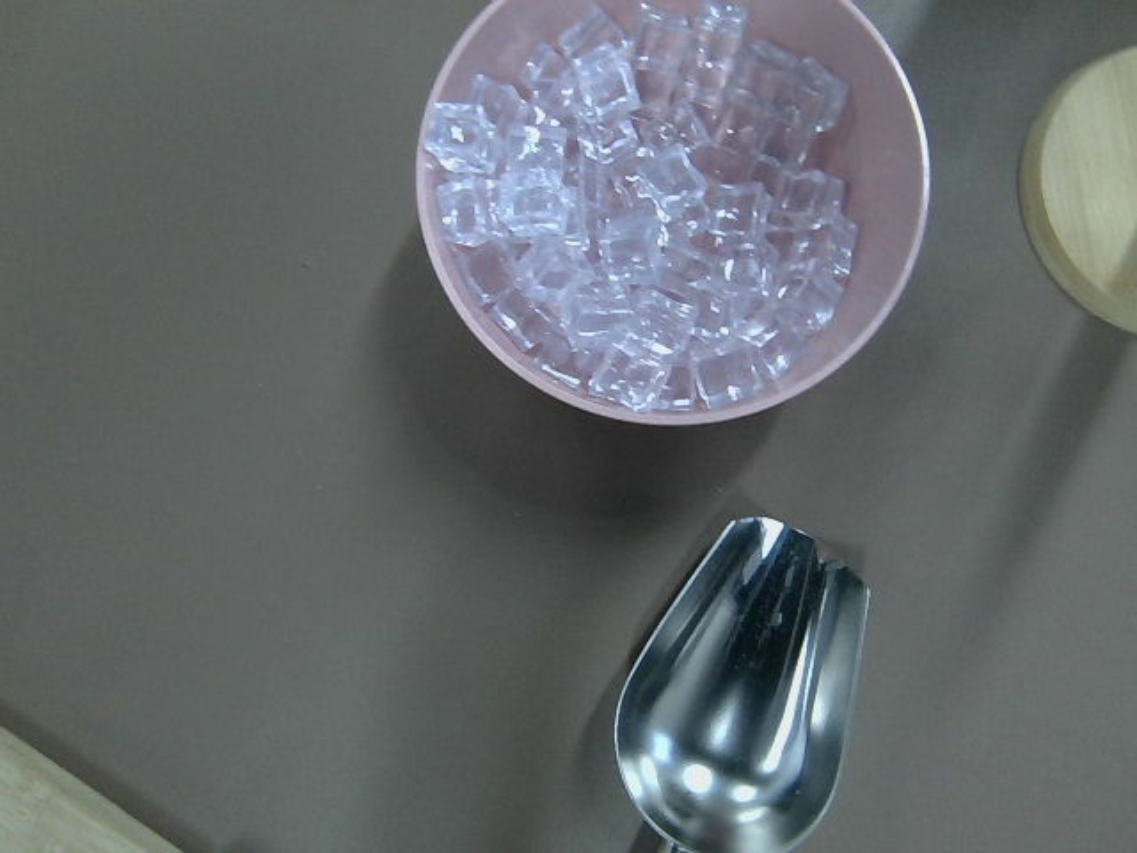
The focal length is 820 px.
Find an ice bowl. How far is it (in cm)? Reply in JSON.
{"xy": [675, 196], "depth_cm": 36.6}
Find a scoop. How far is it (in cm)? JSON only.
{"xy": [747, 692], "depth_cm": 36.4}
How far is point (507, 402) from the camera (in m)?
0.409
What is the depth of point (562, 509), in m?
0.402
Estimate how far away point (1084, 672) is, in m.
0.386
